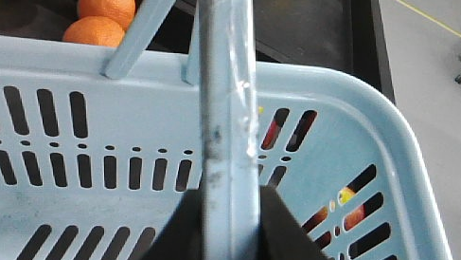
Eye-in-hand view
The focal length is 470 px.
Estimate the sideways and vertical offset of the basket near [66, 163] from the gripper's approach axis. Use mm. 105 mm to the left / 77 mm down.
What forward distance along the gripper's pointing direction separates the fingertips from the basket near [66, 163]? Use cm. 17.0 cm.
